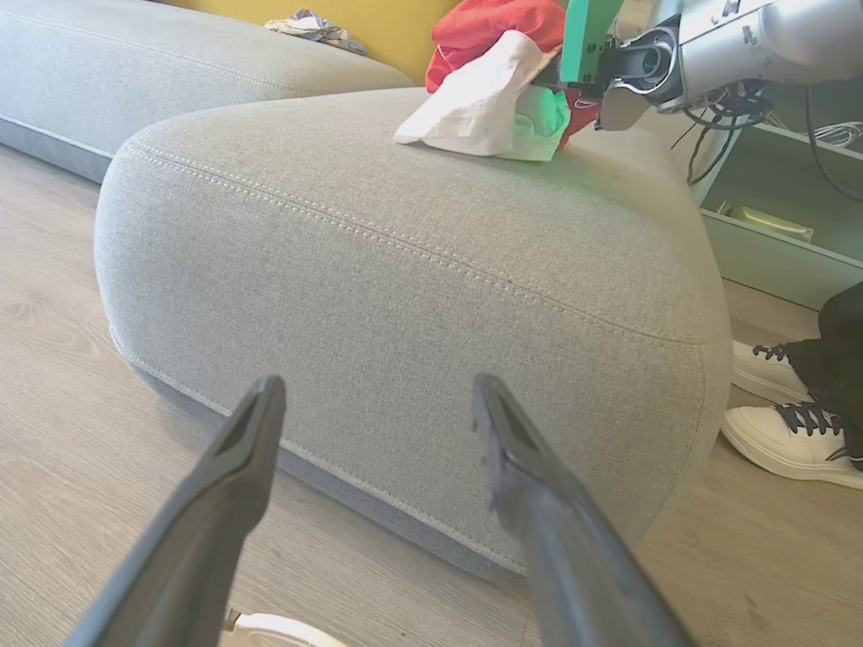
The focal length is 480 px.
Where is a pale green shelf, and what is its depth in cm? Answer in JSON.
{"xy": [784, 260], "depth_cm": 137.8}
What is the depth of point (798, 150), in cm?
131.5
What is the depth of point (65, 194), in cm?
106.4
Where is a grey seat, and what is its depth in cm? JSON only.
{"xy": [405, 260], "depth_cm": 33.5}
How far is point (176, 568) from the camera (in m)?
0.067
